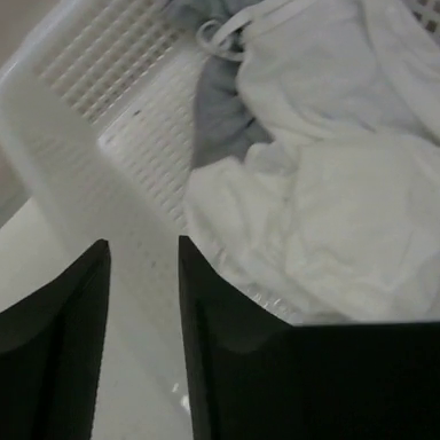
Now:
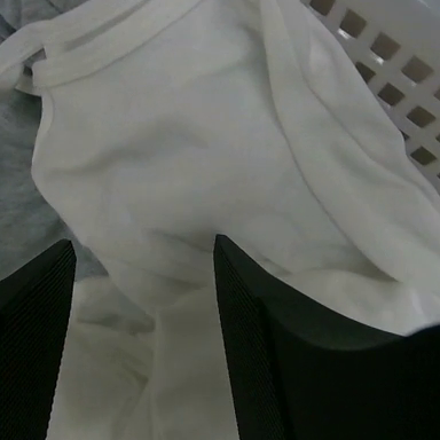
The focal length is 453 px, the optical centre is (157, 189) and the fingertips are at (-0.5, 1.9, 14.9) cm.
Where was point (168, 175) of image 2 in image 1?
[311, 78]
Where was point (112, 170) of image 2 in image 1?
[283, 75]
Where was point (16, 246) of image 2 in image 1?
[218, 137]
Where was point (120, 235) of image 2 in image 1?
[284, 111]
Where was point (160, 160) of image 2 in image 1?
[307, 70]
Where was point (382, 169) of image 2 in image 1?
[430, 70]
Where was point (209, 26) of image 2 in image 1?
[336, 1]
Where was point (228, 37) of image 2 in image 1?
[346, 6]
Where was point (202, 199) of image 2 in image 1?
[328, 90]
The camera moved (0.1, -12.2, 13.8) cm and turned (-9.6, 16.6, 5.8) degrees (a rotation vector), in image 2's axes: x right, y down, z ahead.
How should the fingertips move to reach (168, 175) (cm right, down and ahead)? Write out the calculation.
Match in image 1: (311, 78)
Lens distortion: small
Without the rotation = (311, 78) rotated by (9.6, -16.6, -5.8) degrees = (163, -8)
Shift in y = -8 - 175 = -183 px
Pixels from centre = -8 - 189 = -197 px
Depth = (focal length · move down - pixels from centre · move ahead) / shift = (453 · (-12.2) - (-197) · 13.8) / (-183) = (-5526.6 - (-2718.6)) / (-183) = -2808 / (-183) = 15.3 cm
Right of the camera = (x - centre x) · depth / focal length = (168 - 157) · 15.3 / 453 = 0.4 cm
Down from the camera = (y - centre y) · depth / focal length = (175 - 189) · 15.3 / 453 = -0.5 cm
From the fingertips = (right, down, depth) - fingertips = (0.4, -0.5, 15.3) - (-0.5, 1.9, 14.9) = (0.9, -2.4, 0.4) cm
If I closed now, would that point be between the fingertips? no
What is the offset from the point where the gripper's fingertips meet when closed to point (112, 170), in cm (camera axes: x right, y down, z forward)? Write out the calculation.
Match in image 1: (283, 75)
Lens distortion: small
Without the rotation = (283, 75) rotated by (9.6, -16.6, -5.8) degrees = (136, -11)
Shift in y = -11 - 170 = -181 px
Pixels from centre = -11 - 189 = -200 px
Depth = (focal length · move down - pixels from centre · move ahead) / shift = (453 · (-12.2) - (-200) · 13.8) / (-181) = (-5526.6 - (-2760)) / (-181) = -2766.6 / (-181) = 15.3 cm
Right of the camera = (x - centre x) · depth / focal length = (112 - 157) · 15.3 / 453 = -1.5 cm
Down from the camera = (y - centre y) · depth / focal length = (170 - 189) · 15.3 / 453 = -0.6 cm
From the fingertips = (right, down, depth) - fingertips = (-1.5, -0.6, 15.3) - (-0.5, 1.9, 14.9) = (-1.0, -2.5, 0.4) cm
If I closed now, would that point be between the fingertips? no
